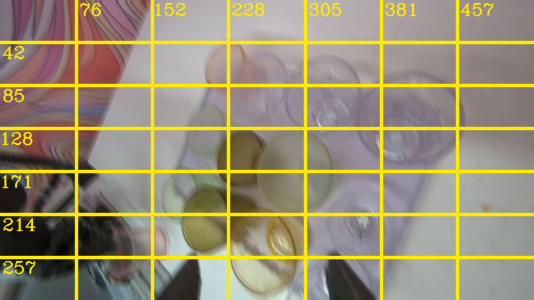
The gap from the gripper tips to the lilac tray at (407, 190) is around 24.4 cm.
